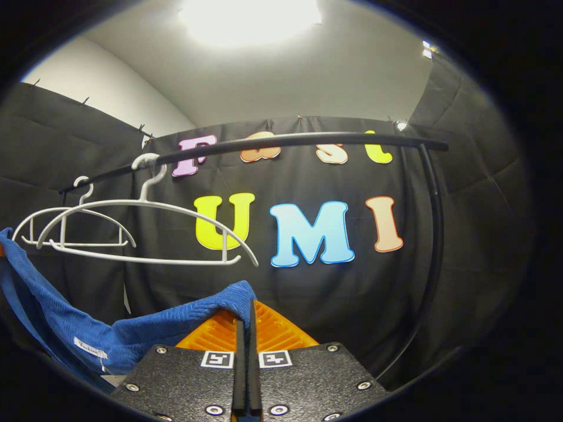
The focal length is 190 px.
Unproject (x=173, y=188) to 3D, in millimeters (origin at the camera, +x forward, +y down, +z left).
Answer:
(916, -149, 592)

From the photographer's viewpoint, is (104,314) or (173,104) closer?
(104,314)

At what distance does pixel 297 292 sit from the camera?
0.701 metres

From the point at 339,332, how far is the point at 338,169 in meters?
0.871

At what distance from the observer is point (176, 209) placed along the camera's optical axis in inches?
9.85

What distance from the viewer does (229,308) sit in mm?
108

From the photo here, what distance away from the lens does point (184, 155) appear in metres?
0.230

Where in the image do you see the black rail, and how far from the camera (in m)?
(304, 139), 0.226 m

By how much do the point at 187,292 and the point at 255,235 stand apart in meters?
0.443

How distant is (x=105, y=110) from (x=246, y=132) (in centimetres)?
161.8

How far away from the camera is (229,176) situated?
923 mm

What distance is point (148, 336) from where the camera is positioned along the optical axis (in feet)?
0.289

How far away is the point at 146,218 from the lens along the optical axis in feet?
2.736

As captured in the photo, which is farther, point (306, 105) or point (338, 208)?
point (306, 105)

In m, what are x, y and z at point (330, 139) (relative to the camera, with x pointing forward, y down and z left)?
(0.212, -0.098, -0.063)

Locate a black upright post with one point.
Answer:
(436,234)

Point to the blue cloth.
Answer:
[63,316]

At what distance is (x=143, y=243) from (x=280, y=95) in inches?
96.31

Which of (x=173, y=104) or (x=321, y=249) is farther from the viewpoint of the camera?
(x=173, y=104)

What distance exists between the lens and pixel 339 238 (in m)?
0.773
